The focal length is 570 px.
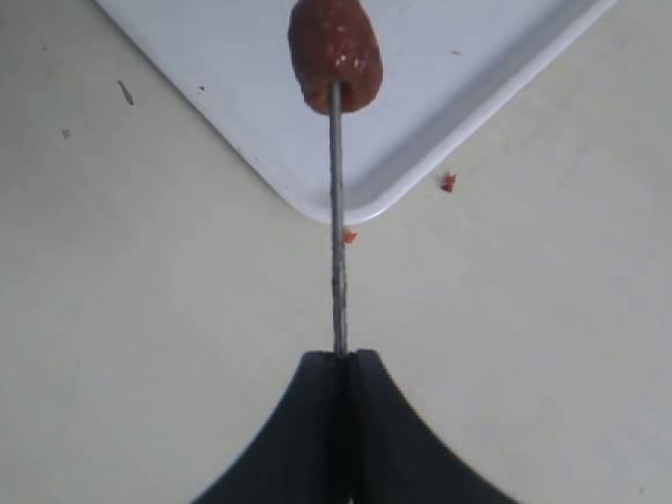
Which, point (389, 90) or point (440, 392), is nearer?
point (440, 392)

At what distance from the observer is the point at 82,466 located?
227 mm

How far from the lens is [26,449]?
22.8 centimetres

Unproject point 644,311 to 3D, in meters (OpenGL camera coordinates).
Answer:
(0.128, -0.025, -0.240)

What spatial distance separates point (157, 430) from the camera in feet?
0.752

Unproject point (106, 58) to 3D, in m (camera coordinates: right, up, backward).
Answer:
(-0.106, 0.090, -0.262)

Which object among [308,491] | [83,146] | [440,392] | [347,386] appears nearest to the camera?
[308,491]

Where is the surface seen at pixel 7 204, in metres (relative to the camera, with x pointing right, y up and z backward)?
(-0.143, 0.021, -0.248)

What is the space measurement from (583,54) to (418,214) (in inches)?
4.30

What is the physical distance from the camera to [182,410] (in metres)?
0.231

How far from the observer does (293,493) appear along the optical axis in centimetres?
7.0

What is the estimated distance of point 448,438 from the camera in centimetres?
22.9

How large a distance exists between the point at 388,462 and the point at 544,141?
8.35 inches

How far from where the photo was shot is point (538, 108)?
0.847 feet

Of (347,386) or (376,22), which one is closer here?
(347,386)

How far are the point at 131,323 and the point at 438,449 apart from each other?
186mm

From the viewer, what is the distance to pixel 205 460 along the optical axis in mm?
227

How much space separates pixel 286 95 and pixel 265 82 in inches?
0.45

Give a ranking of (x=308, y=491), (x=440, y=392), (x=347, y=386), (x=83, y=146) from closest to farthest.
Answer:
(x=308, y=491) → (x=347, y=386) → (x=440, y=392) → (x=83, y=146)

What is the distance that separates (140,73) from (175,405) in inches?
5.87

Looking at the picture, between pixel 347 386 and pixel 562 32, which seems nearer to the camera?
pixel 347 386

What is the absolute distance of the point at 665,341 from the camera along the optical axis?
0.238 meters

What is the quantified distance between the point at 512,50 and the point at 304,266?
0.138m
